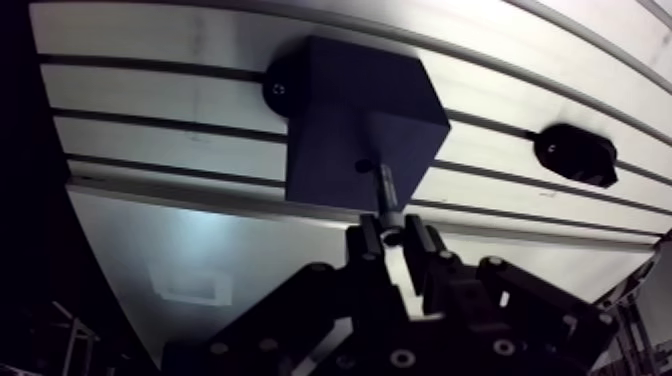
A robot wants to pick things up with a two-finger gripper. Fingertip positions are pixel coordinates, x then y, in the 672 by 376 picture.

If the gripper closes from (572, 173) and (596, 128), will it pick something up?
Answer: Yes

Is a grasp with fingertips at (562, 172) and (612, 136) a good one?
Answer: Yes

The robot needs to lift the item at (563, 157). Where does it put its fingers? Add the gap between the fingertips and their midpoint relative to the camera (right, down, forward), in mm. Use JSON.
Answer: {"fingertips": [[561, 180], [600, 119]], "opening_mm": 76, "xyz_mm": [230, -35, 282]}

